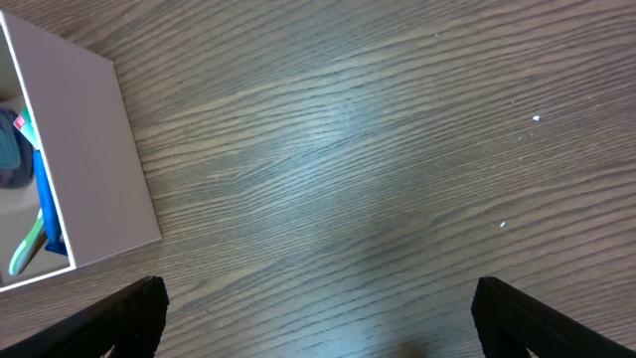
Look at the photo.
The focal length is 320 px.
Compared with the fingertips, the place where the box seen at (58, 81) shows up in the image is higher.
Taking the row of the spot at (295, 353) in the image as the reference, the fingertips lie above it.
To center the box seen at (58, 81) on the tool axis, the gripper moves 199 mm to the left and 37 mm up.
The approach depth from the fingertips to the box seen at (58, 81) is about 181 mm.
